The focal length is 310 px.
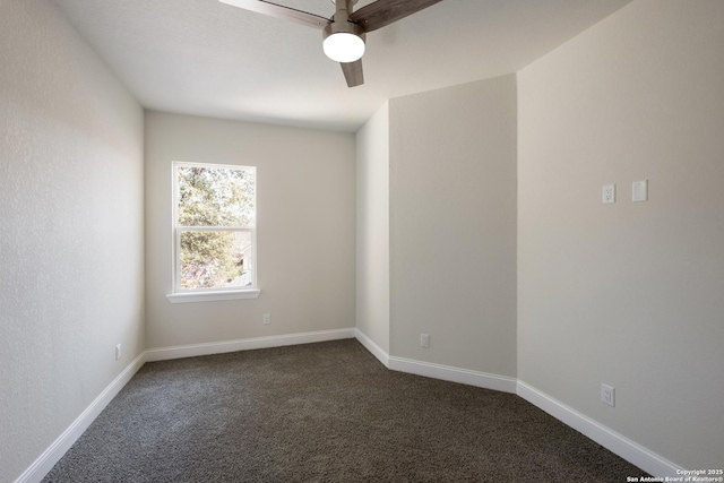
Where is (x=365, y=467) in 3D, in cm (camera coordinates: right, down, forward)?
(2, 123, 170)

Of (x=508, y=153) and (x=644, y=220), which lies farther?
(x=508, y=153)

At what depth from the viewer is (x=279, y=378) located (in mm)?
2795

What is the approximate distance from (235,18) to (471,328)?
2.76 m

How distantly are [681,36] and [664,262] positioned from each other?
1110 mm

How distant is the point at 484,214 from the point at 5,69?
9.65 feet

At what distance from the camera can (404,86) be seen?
2.68 metres

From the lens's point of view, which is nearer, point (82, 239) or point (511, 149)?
point (82, 239)

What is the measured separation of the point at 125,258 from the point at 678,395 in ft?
12.6

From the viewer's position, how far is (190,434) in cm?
200

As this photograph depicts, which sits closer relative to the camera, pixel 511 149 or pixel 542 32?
pixel 542 32

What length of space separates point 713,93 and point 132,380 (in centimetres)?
430

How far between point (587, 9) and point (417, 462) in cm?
272

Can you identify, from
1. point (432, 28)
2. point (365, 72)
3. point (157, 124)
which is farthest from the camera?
point (157, 124)

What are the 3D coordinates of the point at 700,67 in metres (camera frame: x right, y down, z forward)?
(1.59, -0.82, 1.46)

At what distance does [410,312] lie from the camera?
288cm

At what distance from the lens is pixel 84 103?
2061 mm

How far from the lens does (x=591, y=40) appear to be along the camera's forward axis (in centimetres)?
192

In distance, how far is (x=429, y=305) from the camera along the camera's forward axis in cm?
280

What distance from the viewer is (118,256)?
2.57 m

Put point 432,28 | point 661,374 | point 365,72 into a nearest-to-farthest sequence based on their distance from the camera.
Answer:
1. point 661,374
2. point 432,28
3. point 365,72

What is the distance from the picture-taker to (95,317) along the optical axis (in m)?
2.20

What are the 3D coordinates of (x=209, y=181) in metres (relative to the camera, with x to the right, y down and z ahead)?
(-1.67, -0.66, 3.43)
